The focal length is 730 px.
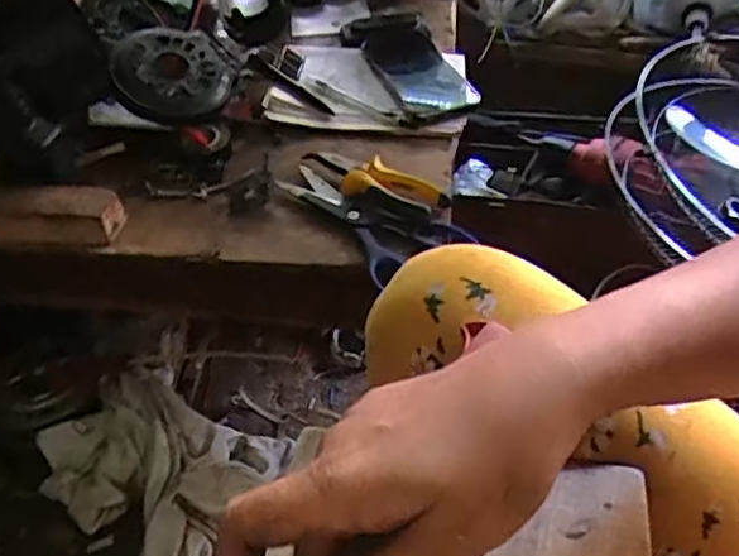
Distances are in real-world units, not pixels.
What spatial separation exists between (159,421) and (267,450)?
130 millimetres

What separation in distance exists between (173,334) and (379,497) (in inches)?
30.77

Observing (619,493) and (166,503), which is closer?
(619,493)

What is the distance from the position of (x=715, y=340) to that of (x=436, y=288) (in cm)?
15.6

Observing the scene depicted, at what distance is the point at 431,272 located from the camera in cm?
40.0

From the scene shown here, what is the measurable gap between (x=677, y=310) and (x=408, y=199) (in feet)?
1.362

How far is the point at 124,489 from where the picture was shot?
809 mm

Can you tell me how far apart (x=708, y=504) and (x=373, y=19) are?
71.7cm

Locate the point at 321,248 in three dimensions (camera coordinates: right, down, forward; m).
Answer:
(-0.043, -0.026, 0.644)

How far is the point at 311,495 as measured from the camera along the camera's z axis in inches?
9.45

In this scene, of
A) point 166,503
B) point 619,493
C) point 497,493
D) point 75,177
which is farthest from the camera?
point 166,503

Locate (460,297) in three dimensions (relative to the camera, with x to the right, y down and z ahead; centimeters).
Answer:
(4.8, 1.0, 38.4)

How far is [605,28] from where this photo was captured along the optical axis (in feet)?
3.699

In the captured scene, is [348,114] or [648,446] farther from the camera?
[348,114]

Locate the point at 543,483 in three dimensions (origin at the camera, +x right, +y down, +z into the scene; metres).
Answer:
(0.057, 0.067, 0.237)

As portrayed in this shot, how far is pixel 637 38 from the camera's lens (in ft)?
3.627

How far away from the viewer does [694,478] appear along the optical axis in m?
0.374

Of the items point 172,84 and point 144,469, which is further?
point 144,469

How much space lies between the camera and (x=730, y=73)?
1.014 metres

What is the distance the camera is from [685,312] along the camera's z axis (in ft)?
0.881

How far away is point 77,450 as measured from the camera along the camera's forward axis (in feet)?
2.704

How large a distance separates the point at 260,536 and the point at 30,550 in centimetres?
68.8

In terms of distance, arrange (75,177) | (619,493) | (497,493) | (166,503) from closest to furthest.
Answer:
(497,493)
(619,493)
(75,177)
(166,503)
